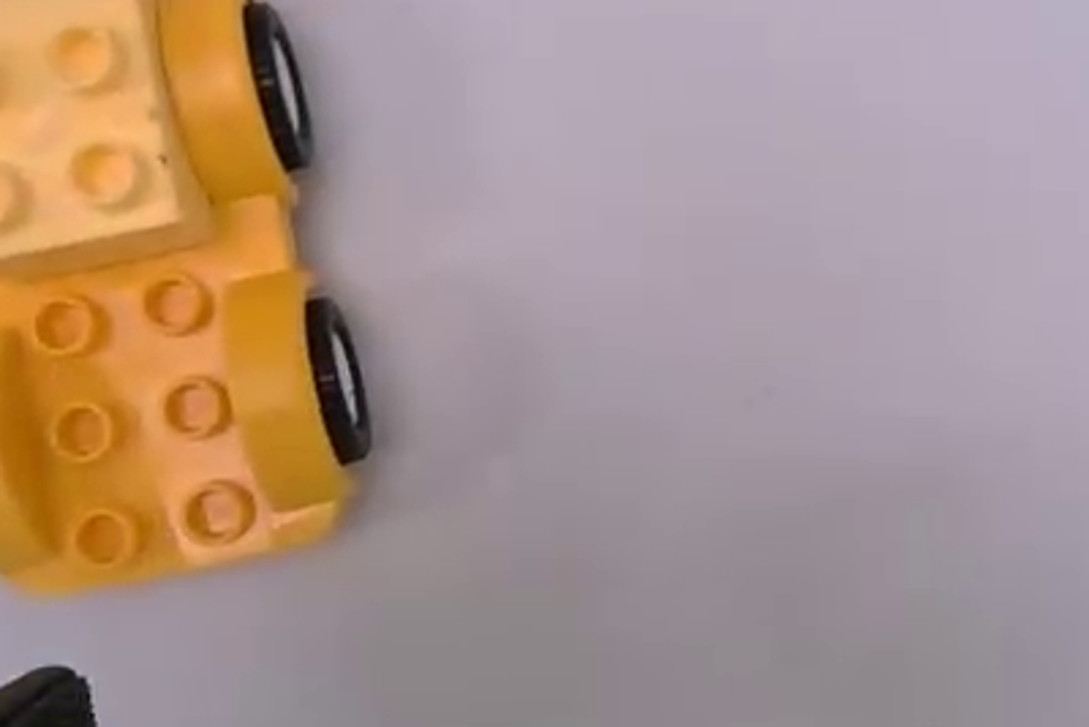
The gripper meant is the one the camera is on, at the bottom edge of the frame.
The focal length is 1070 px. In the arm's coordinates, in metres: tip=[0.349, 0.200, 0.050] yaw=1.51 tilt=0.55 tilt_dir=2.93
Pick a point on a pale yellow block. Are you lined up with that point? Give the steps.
Pale yellow block: at (50, 137)
Where the gripper would land: (565, 585)
Offset right in the picture ≈ -0.070 m
Offset up in the picture ≈ 0.066 m
Picture right, in the arm's axes = (cos(yaw), sin(yaw)) = (cos(1.51), sin(1.51)) = (0.061, 0.998)
Picture up, in the arm's axes = (-sin(yaw), cos(yaw)) = (-0.998, 0.061)
Move = offset right · picture right + offset up · picture up = -0.070 · (0.061, 0.998) + 0.066 · (-0.998, 0.061) = (-0.070, -0.066) m
Goal = tip + move = (0.349, 0.200) + (-0.070, -0.066) = (0.279, 0.134) m
Length of the move = √((-0.070)² + (-0.066)²) = 0.096 m
Lined up (within 0.02 m)? 0.096 ≥ 0.02, so no
